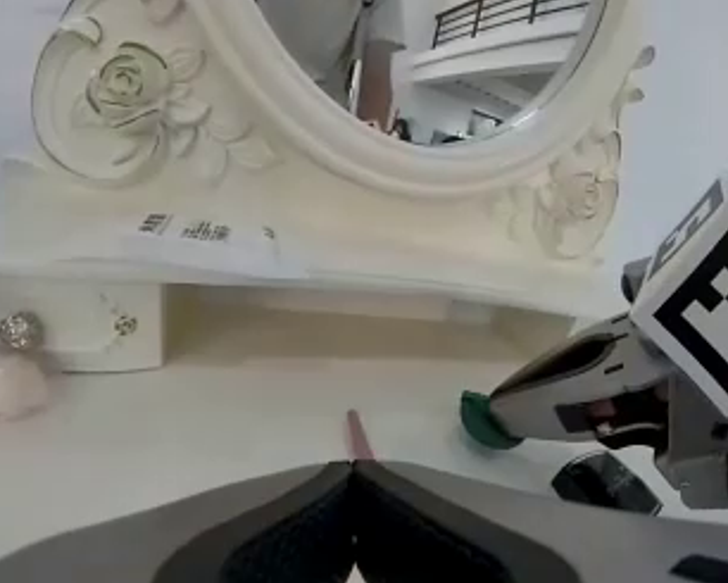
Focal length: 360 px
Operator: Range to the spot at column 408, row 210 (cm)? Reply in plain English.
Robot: Looking through the camera, the spot at column 408, row 210 is about 36.1 cm away.
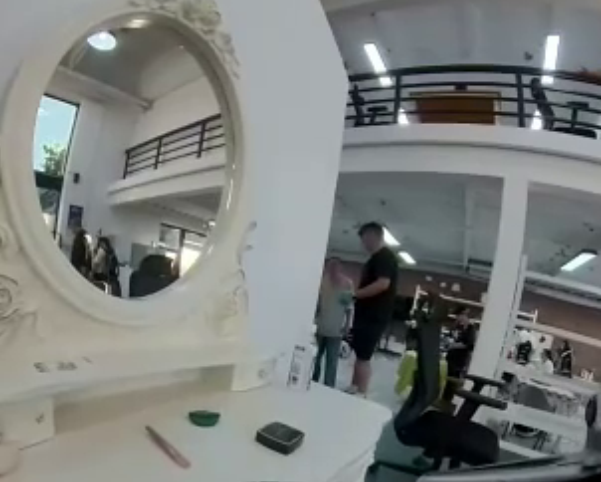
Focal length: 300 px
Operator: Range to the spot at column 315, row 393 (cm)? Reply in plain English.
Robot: Looking through the camera, the spot at column 315, row 393 is about 70.9 cm away.
